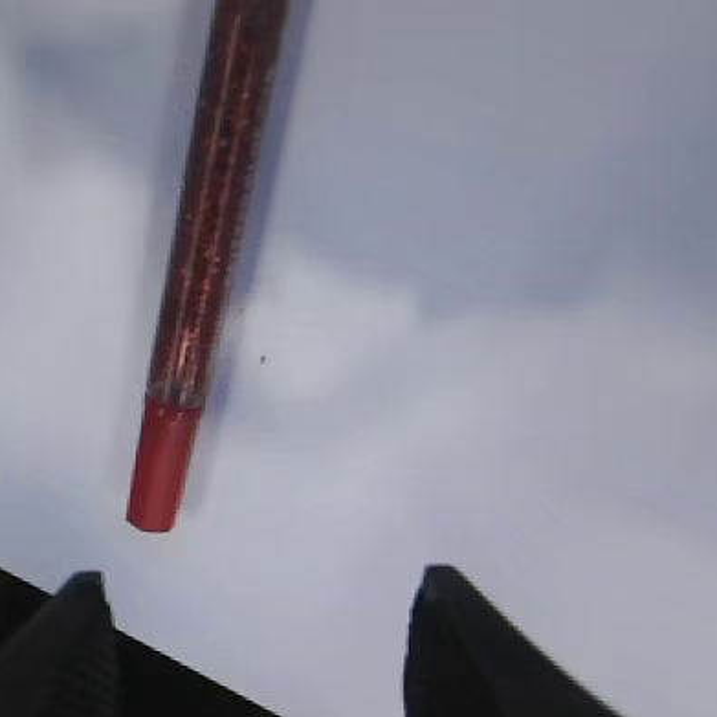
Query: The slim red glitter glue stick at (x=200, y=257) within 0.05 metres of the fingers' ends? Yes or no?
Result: No
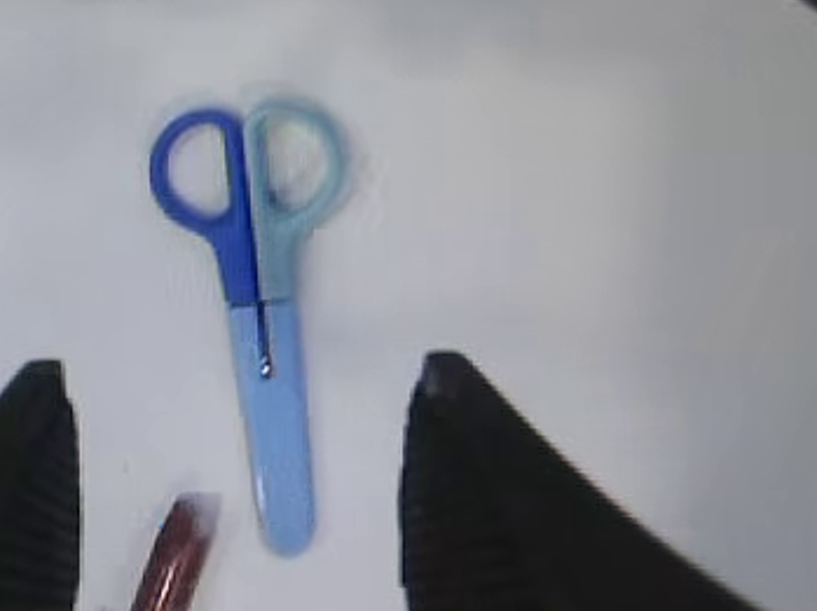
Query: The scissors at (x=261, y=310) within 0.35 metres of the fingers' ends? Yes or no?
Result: Yes
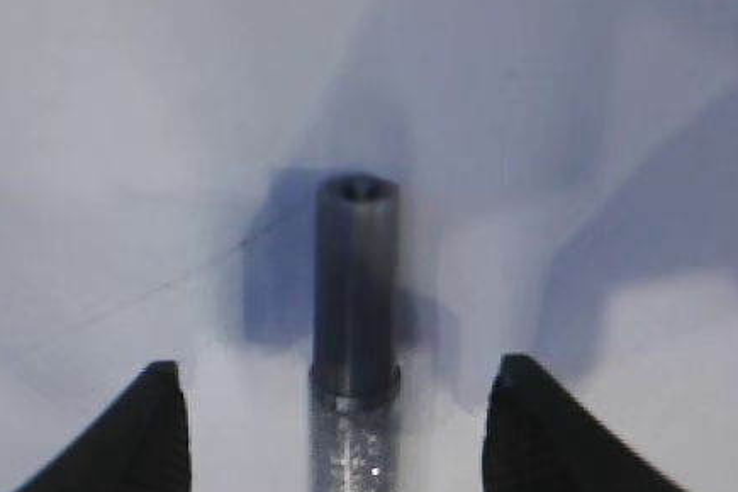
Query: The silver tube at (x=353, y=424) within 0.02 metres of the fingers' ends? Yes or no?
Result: Yes
